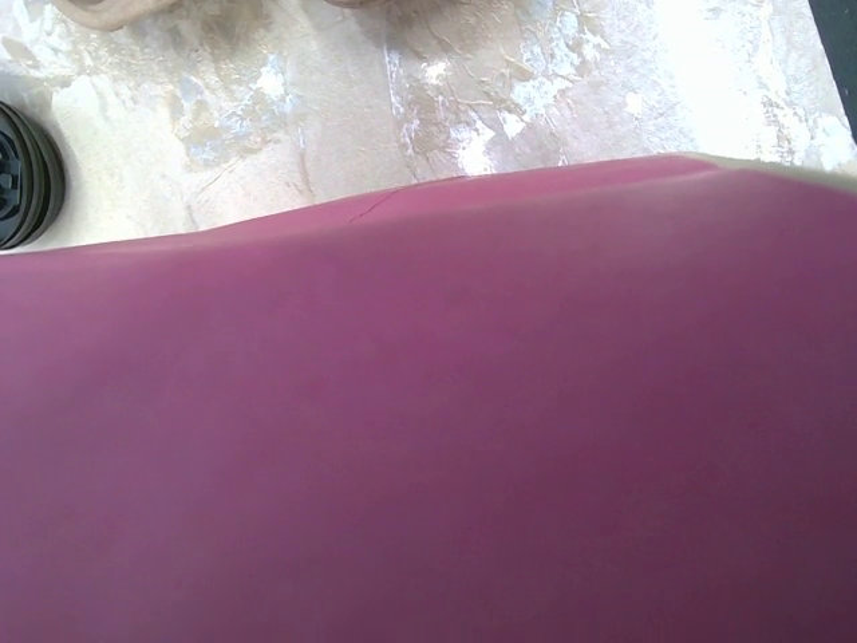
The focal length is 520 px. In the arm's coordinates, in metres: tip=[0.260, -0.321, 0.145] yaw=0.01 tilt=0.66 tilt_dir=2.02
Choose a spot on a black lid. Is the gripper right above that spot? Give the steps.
Black lid: pixel (31, 161)
Going straight down, the gripper lands at: (498, 312)
Offset right in the image: about -0.272 m
Offset up in the image: about 0.077 m
Image right, in the arm's axes = (cos(yaw), sin(yaw)) = (cos(0.01), sin(0.01)) = (1.000, 0.010)
Image up, in the arm's axes = (-sin(yaw), cos(yaw)) = (-0.010, 1.000)
Move = offset right * image right + offset up * image up = -0.272 * (1.000, 0.010) + 0.077 * (-0.010, 1.000) = (-0.273, 0.074) m
Goal = tip + move = (0.260, -0.321) + (-0.273, 0.074) = (-0.013, -0.247) m
Length of the move = sqrt((-0.273)^2 + 0.074^2) = 0.283 m
Lined up (within 0.02 m)? 0.283 >= 0.02, so no
